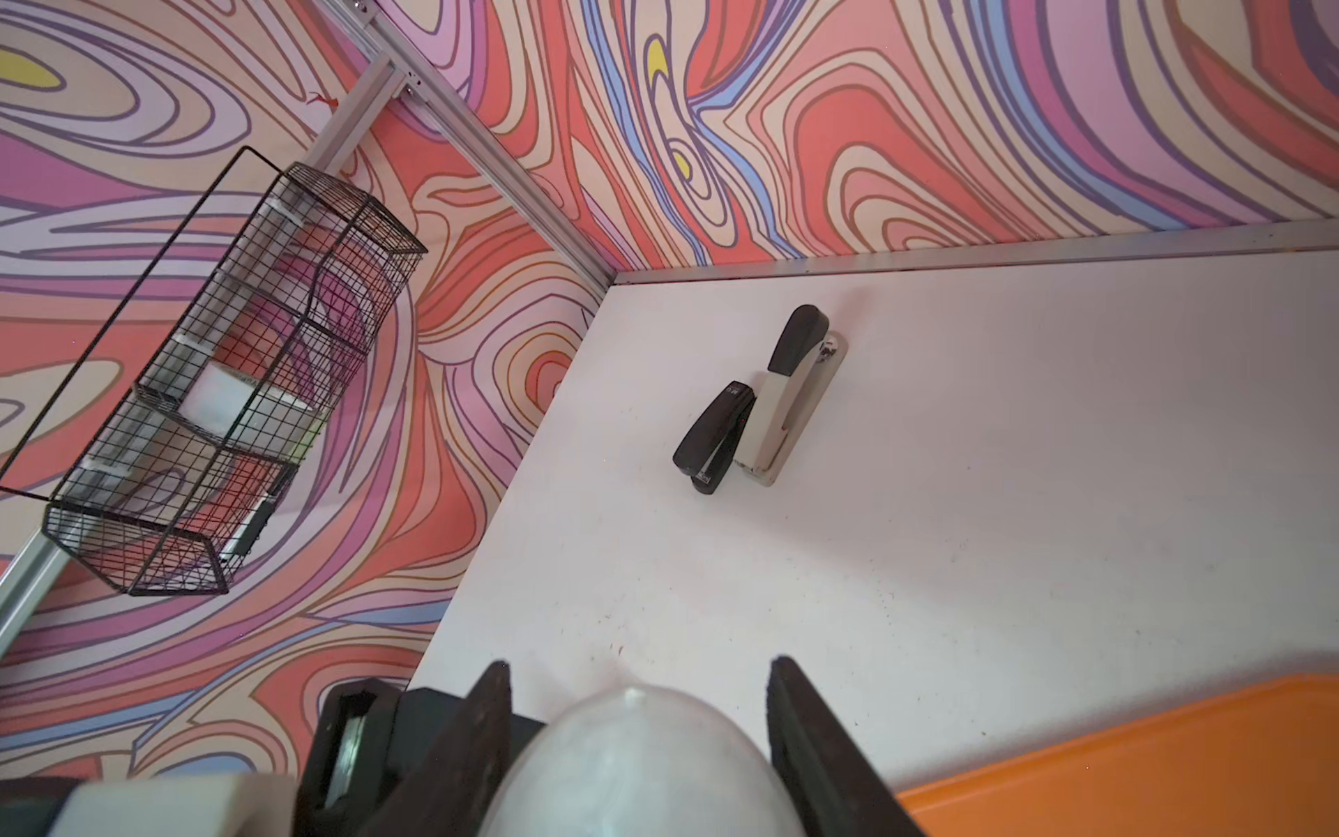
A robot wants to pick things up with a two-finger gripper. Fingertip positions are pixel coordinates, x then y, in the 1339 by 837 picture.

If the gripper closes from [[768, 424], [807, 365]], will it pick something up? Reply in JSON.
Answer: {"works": false, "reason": "too_narrow"}

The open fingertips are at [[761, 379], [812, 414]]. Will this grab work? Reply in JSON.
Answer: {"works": true}

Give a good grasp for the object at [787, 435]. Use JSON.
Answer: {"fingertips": [[750, 394], [835, 384]]}

